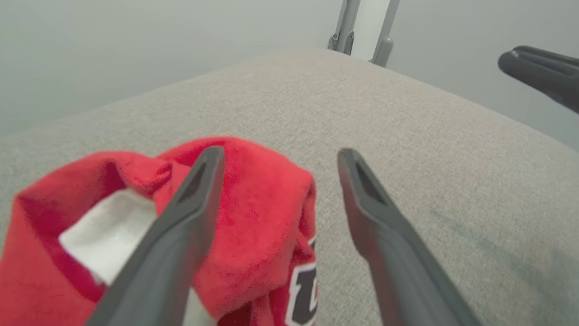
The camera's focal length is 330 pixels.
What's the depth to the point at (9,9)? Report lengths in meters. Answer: 0.432 m, roughly.
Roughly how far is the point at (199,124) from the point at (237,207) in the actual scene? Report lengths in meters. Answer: Estimated: 0.206 m.
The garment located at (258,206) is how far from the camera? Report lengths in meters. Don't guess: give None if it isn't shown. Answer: About 0.118 m.
